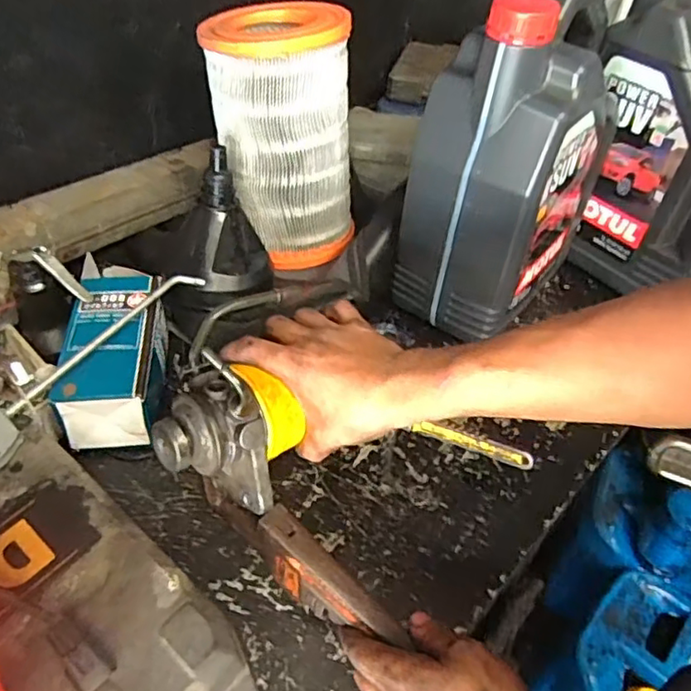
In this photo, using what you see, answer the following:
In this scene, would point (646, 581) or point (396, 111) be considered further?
point (646, 581)

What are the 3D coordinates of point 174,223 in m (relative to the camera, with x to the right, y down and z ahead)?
(-0.233, -0.166, 0.814)

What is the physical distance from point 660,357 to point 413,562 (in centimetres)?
26.9

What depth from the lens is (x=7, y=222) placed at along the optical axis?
647 millimetres

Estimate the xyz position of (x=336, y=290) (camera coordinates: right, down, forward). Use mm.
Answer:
(-10, -56, 621)

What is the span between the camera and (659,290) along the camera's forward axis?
0.387 meters

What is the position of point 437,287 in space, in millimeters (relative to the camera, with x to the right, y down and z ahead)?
(99, -64, 684)

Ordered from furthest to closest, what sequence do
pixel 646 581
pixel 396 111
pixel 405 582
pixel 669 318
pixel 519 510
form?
1. pixel 646 581
2. pixel 396 111
3. pixel 519 510
4. pixel 405 582
5. pixel 669 318

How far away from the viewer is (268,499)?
0.466m

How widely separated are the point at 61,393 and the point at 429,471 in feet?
1.148

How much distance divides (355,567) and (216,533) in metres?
0.125

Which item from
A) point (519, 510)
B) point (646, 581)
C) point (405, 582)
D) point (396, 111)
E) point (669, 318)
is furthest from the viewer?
point (646, 581)

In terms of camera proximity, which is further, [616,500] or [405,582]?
[616,500]

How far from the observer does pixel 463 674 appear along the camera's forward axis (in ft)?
1.197

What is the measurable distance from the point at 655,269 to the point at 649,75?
0.688 ft

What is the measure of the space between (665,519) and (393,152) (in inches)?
30.63

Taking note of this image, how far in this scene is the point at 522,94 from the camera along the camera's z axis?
21.13 inches

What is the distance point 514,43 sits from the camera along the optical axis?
50.5 centimetres

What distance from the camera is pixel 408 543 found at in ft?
1.786

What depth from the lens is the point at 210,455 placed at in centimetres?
43.9

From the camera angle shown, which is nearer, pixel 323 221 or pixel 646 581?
pixel 323 221

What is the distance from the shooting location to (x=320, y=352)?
1.504ft

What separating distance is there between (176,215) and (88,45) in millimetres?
221
